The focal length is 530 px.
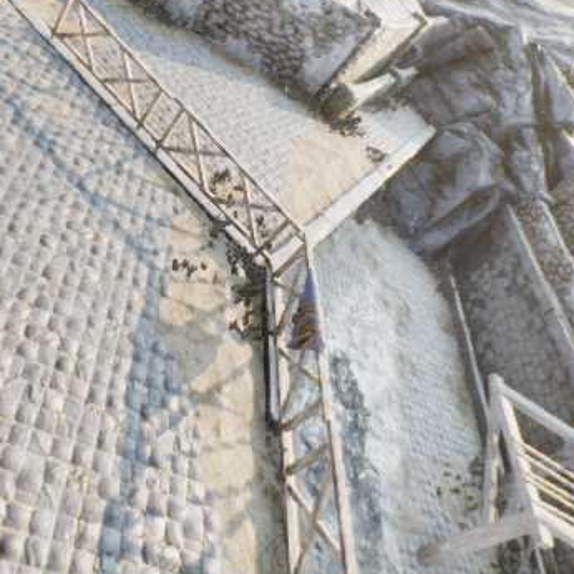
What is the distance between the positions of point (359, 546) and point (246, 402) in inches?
236

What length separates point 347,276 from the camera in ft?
60.7

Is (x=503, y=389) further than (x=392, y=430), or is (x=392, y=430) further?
(x=392, y=430)

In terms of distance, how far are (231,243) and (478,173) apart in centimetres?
1496

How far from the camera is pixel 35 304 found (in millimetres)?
6737

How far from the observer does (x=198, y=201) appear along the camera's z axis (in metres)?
10.1

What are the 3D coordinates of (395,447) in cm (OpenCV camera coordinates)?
(258, 386, 1513)

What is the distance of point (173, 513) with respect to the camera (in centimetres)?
660

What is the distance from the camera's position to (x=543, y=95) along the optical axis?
23.2 meters

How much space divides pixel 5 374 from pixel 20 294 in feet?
3.68

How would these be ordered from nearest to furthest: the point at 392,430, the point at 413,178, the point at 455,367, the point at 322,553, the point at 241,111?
the point at 322,553
the point at 241,111
the point at 392,430
the point at 455,367
the point at 413,178

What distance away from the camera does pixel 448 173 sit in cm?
2240

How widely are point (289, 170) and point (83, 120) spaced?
5515mm

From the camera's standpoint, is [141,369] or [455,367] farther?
[455,367]

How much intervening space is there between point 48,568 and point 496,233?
20454 mm

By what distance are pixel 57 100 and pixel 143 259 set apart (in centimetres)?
379

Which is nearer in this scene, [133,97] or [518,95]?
[133,97]

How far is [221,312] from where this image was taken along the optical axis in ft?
29.2

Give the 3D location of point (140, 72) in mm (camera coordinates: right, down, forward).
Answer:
(-3469, -5098, 11558)

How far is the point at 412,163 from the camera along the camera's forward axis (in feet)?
73.0

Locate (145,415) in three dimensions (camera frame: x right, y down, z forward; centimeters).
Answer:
(-186, 159, 699)

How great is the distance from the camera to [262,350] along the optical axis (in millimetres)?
9038

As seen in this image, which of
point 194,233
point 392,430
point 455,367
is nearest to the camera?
point 194,233
